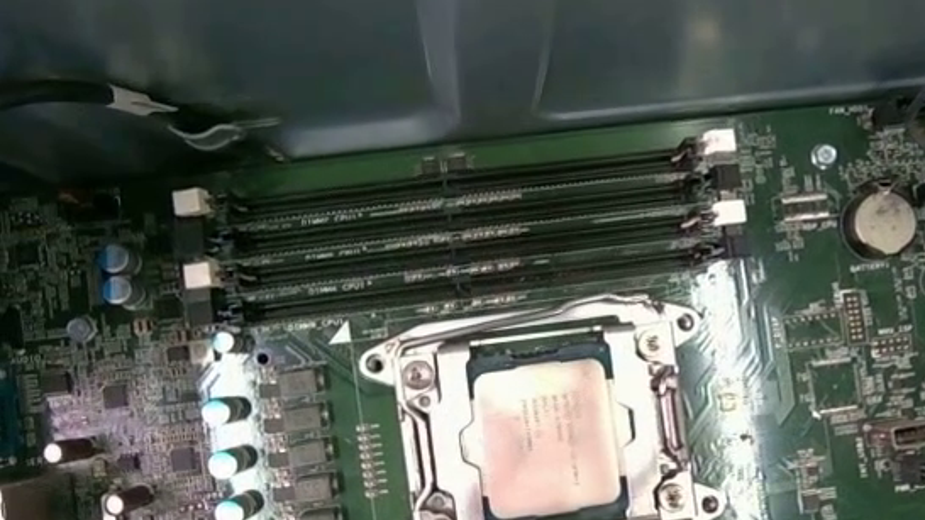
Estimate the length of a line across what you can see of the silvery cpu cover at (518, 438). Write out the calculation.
Real span ≈ 8.2 cm
Opposite edges: (406, 456), (681, 414)
Span in the image = √((681 − 406)² + (456 − 414)²) = 278 px
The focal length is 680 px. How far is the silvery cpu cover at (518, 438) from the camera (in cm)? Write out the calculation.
Depth = focal length × real span / span in the image = 680 × 8.2 / 278 = 20.1 cm
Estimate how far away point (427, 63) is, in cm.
15.7
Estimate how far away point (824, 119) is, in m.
0.212
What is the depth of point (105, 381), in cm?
19.3
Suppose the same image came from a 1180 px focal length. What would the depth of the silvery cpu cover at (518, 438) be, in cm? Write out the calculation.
Depth = focal length × real span / span in the image = 1180 × 8.2 / 278 = 34.8 cm
